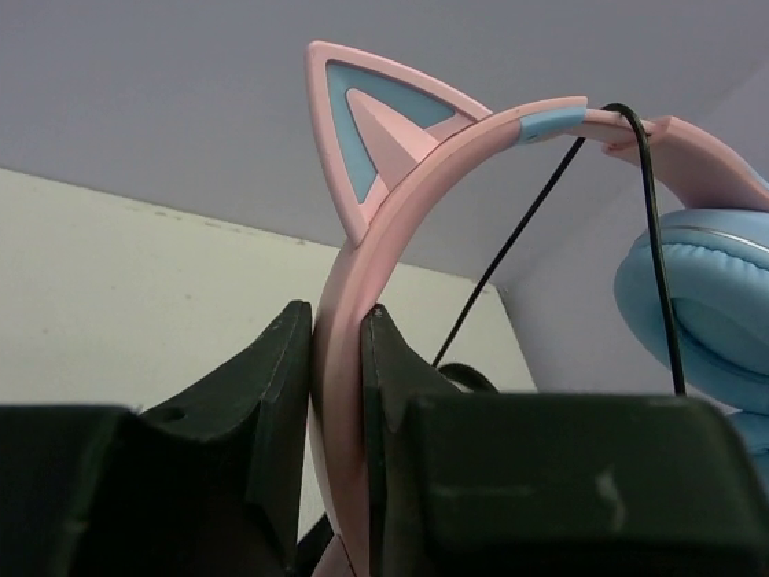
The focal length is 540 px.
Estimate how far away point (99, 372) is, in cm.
59.8
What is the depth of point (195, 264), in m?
0.75
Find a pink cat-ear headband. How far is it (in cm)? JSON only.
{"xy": [400, 136], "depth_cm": 13.6}
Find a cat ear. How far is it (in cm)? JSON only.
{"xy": [382, 116], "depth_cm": 13.6}
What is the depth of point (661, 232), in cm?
18.7
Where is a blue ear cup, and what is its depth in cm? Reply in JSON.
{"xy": [727, 257], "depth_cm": 17.0}
